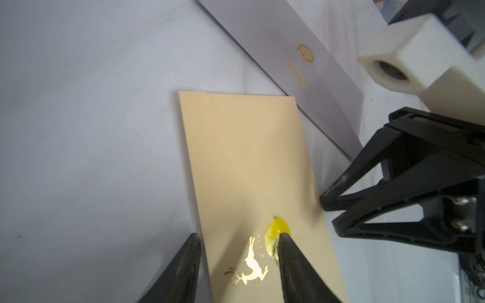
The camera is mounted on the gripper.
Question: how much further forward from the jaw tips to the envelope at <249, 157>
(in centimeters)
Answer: About 4.7 centimeters.

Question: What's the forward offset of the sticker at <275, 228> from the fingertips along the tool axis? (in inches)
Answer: About 0.9 inches.

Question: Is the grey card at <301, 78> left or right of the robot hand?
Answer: Right.

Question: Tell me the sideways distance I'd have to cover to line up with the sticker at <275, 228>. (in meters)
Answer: Right by 0.026 meters.

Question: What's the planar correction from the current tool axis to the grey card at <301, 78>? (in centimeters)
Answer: Right by 6.6 centimeters, then up by 6.8 centimeters.

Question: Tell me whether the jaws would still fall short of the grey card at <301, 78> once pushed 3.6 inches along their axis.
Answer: Yes.

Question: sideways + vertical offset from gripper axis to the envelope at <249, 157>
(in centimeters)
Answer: Right by 0.6 centimeters, then up by 2.5 centimeters.

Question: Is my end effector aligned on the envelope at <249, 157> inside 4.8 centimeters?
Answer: Yes.

